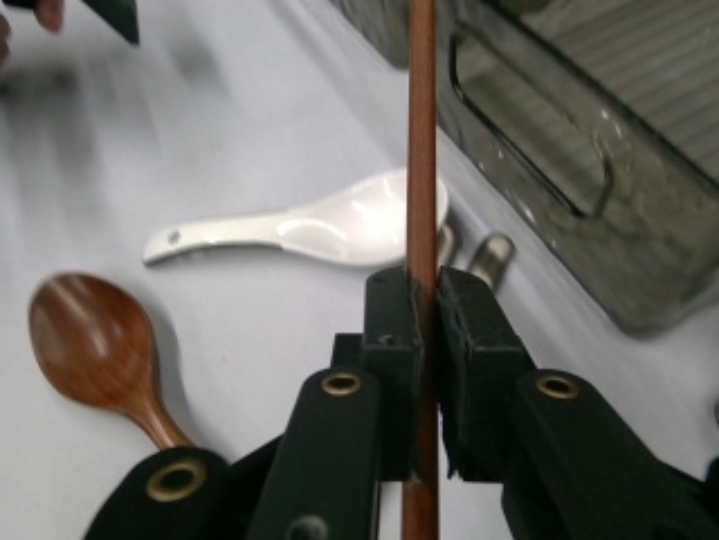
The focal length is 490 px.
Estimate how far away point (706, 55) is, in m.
0.230
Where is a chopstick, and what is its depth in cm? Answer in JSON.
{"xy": [421, 489], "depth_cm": 8.1}
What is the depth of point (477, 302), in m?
0.087
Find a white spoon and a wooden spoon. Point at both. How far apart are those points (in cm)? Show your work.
White spoon: at (344, 230), depth ≈ 19.6 cm
Wooden spoon: at (90, 325), depth ≈ 18.4 cm
Gap across the image ≈ 10.3 cm
Depth gap = 19.6 - 18.4 = 1.2 cm
Total distance = sqrt(gap across the image^2 + depth gap^2) = sqrt(10.3^2 + 1.2^2) = 10.4 cm
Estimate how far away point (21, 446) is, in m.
0.180
